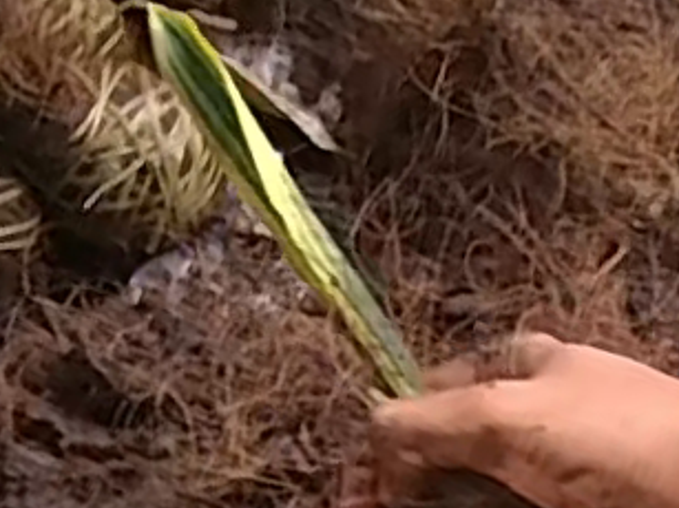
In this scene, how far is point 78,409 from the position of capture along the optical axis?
2.019ft

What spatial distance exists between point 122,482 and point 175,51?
0.206 m

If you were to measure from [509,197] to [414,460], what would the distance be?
13.10 inches

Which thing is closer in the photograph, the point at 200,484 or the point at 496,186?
the point at 200,484

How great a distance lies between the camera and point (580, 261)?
658mm

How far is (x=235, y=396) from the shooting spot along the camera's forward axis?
0.601 meters

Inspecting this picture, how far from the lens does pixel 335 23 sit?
2.469ft

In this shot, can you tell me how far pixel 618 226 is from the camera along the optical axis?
67.1 centimetres

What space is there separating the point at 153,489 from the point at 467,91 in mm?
260

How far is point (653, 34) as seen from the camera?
695 millimetres

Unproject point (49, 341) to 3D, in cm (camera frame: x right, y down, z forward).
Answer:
(-14.4, 4.3, 64.3)

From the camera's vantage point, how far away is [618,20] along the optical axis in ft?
2.255

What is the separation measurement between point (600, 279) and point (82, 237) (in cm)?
28.1

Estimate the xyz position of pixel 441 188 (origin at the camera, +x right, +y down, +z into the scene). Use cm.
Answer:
(5.6, -3.6, 67.6)

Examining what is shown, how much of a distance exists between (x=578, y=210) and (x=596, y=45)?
95 millimetres

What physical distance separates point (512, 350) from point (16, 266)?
1.145ft

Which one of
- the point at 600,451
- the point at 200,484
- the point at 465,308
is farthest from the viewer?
the point at 465,308

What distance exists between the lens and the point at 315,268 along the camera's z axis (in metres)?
0.400

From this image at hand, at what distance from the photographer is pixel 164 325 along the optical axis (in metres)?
0.645

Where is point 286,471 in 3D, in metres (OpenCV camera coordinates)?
(-0.024, 0.102, 0.598)

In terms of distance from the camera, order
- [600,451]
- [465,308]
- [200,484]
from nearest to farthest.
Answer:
[600,451] → [200,484] → [465,308]

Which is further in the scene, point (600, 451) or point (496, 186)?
point (496, 186)
